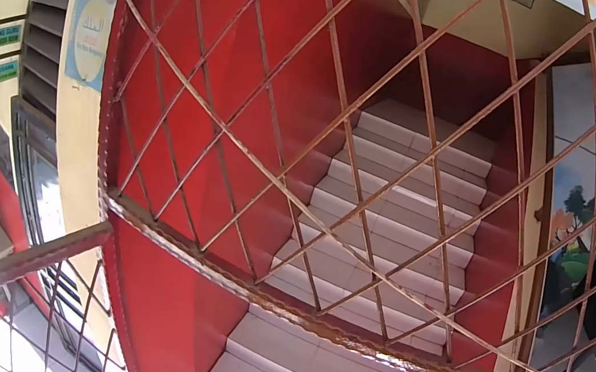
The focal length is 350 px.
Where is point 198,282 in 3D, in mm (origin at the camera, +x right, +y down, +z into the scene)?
(-419, 393, 1367)

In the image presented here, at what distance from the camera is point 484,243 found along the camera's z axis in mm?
2626

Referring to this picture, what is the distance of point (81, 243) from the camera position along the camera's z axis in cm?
61.4

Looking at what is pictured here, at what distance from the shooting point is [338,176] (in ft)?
10.13

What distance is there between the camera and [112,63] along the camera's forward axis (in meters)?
0.59

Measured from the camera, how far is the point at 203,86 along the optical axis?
53.3 centimetres

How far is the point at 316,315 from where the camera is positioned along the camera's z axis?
58.2 centimetres

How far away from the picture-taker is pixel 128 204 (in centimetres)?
69.6

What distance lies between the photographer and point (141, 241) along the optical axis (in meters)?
1.09

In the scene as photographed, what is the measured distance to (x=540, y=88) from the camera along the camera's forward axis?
2.15 m
